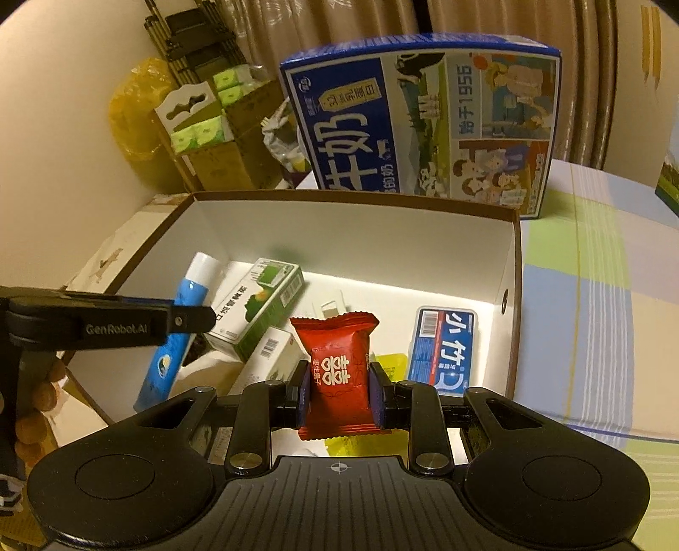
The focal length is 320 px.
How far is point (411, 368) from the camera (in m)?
0.240
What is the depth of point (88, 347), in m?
0.104
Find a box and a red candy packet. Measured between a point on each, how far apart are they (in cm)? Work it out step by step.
Box: pixel (451, 115), depth ≈ 26.6 cm
Red candy packet: pixel (335, 343), depth ≈ 13.8 cm
Gap in the image plane ≈ 22.7 cm
Depth gap = 26.6 - 13.8 = 12.8 cm
Straight-line distance = √(gap in the image plane² + depth gap²) = √(22.7² + 12.8²) = 26.1 cm
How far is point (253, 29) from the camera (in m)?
1.237
